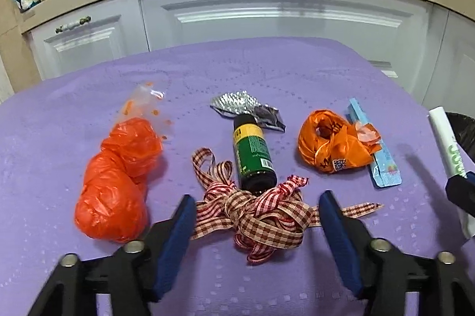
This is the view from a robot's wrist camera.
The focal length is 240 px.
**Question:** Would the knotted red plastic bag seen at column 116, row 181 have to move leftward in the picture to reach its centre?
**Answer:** No

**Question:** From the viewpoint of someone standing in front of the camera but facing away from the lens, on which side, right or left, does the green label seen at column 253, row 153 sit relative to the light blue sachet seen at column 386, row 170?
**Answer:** Left

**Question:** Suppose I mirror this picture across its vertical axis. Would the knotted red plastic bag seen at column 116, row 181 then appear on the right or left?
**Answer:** Right

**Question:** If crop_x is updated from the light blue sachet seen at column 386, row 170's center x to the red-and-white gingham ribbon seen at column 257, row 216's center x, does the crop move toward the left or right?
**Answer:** Left

